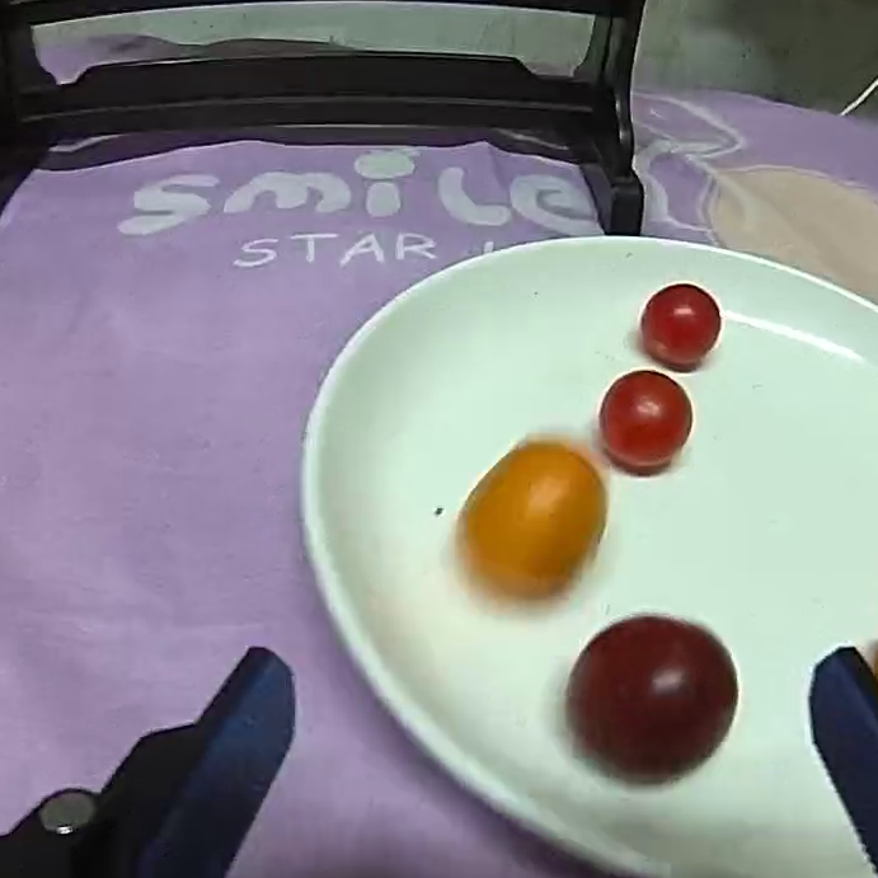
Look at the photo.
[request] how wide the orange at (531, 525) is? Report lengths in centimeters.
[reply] About 3.4cm.
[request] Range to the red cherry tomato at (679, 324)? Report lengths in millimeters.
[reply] About 282mm.
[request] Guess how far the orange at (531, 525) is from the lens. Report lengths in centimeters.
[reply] About 19.0cm.
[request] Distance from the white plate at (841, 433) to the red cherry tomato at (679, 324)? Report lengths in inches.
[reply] About 3.0in.
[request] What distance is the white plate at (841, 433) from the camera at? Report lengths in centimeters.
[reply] About 28.4cm.
